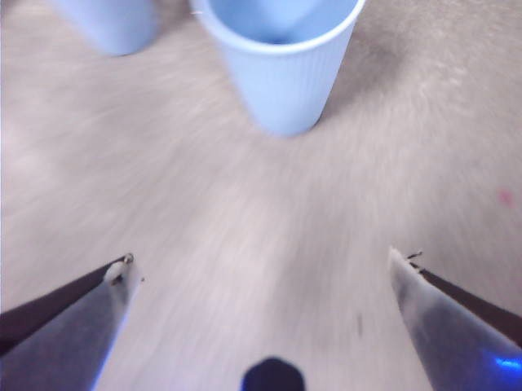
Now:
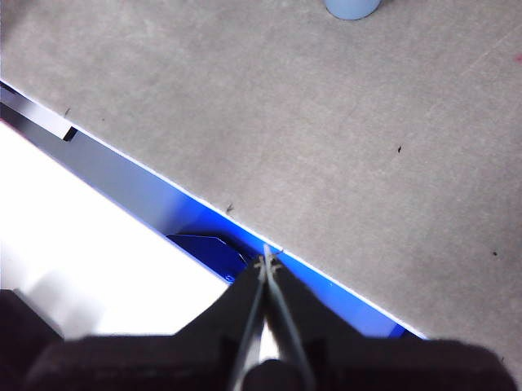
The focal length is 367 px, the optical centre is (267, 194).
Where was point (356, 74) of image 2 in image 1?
[295, 211]
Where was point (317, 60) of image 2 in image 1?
[243, 188]
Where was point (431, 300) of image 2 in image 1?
out of view
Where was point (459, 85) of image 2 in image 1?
[433, 231]
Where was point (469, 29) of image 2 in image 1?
[438, 154]
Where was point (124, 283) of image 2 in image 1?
out of view
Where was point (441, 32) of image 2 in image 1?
[403, 157]
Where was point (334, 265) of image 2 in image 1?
out of view
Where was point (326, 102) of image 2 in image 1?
[256, 251]
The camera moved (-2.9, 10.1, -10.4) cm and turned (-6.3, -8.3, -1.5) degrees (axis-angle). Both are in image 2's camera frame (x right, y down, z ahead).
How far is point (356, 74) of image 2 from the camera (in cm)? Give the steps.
Same point in image 1: (295, 211)
Lens distortion: small
With the camera's turn undone = (295, 211) rotated by (6.3, 8.3, 1.5) degrees = (350, 172)
Shift in y = 172 - 74 = 98 px
Pixels from centre = 172 - 194 = -22 px
Depth = (focal length * move down - pixels from centre * move ahead) / shift = (367 * 10.1 - (-22) * (-10.4)) / 98 = (3706.7 - 228.8) / 98 = 3477.9 / 98 = 35.5 cm
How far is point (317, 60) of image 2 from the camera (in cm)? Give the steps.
Same point in image 1: (243, 188)
Lens distortion: small
With the camera's turn undone = (243, 188) rotated by (6.3, 8.3, 1.5) degrees = (297, 147)
Shift in y = 147 - 60 = 87 px
Pixels from centre = 147 - 194 = -47 px
Depth = (focal length * move down - pixels from centre * move ahead) / shift = (367 * 10.1 - (-47) * (-10.4)) / 87 = (3706.7 - 488.8) / 87 = 3217.9 / 87 = 37.0 cm
